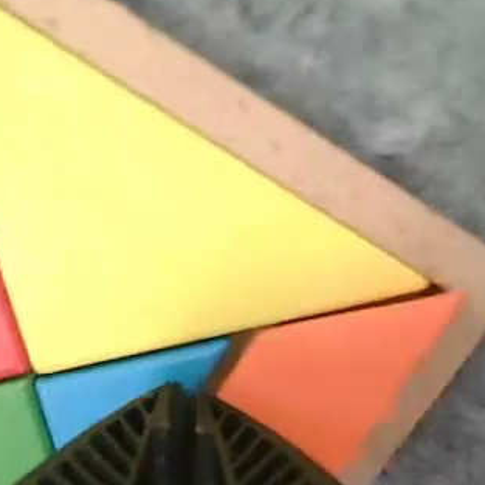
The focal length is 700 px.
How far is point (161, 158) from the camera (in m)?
0.115
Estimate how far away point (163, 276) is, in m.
0.121
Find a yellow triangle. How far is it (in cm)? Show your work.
Location: (138, 237)
Endpoints: (23, 337), (165, 114)
Span in the image = sqrt((165 - 23)^2 + (337 - 114)^2) = 264 px
Actual span: about 4.6 cm
Depth = focal length * actual span / span in the image = 700 * 4.6 / 264 = 12.2 cm
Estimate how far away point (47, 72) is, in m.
0.112
